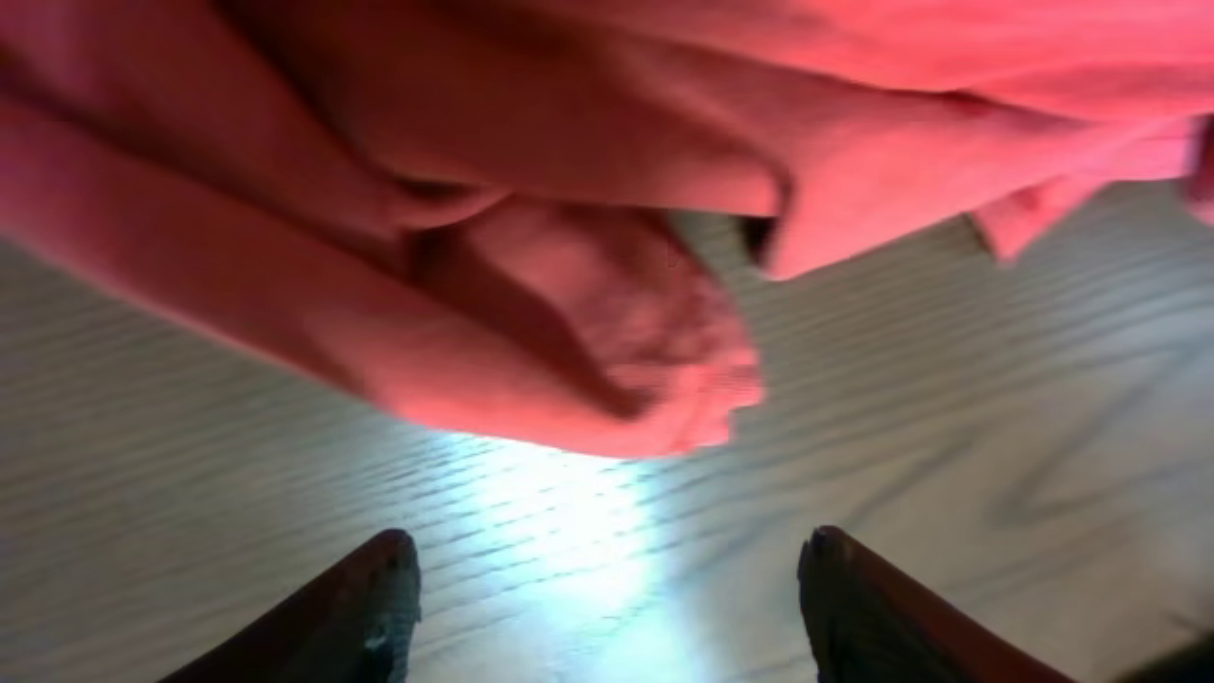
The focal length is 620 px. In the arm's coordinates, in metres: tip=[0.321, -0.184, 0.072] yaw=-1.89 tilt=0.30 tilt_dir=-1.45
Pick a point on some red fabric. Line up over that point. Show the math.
Red fabric: pixel (351, 177)
Going straight down, the gripper lands at: (563, 456)
Offset right in the image ≈ -0.035 m
Offset up in the image ≈ 0.055 m
Image right, in the arm's axes = (cos(yaw), sin(yaw)) = (cos(-1.89), sin(-1.89)) = (-0.314, -0.949)
Image up, in the arm's axes = (-sin(yaw), cos(yaw)) = (0.949, -0.314)
Move = offset right * image right + offset up * image up = -0.035 * (-0.314, -0.949) + 0.055 * (0.949, -0.314) = (0.063, 0.016) m
Target = tip + move = (0.321, -0.184) + (0.063, 0.016) = (0.384, -0.168) m
Length of the move = sqrt(0.063^2 + 0.016^2) = 0.065 m
Lined up already (within 0.02 m)? 0.065 >= 0.02, so no
